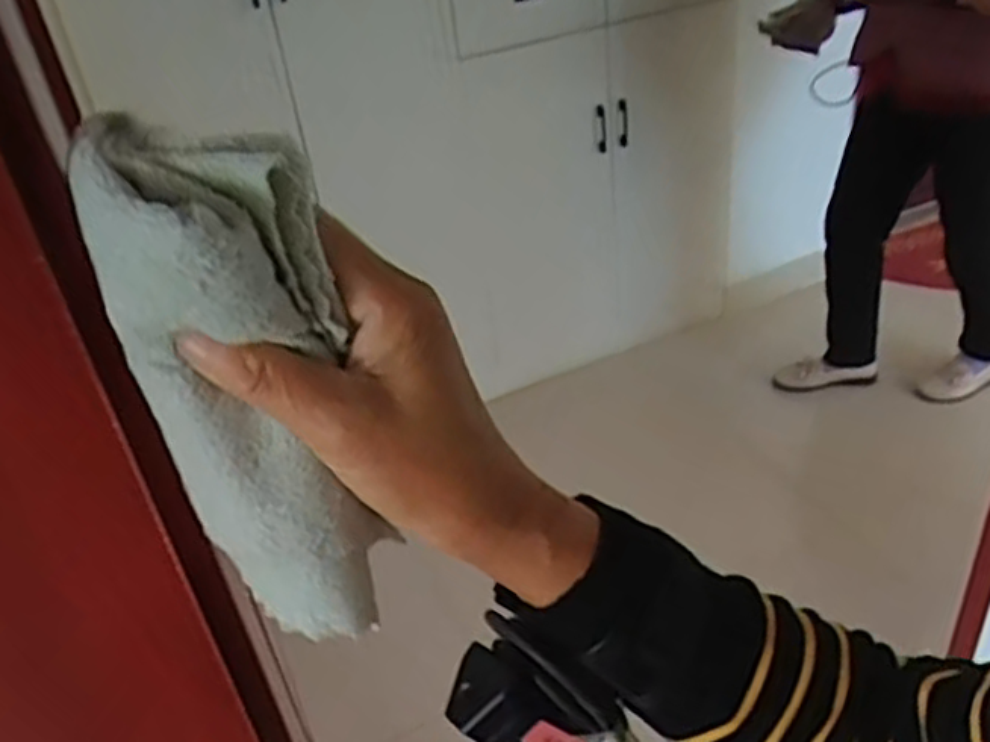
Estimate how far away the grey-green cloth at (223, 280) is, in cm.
28.2
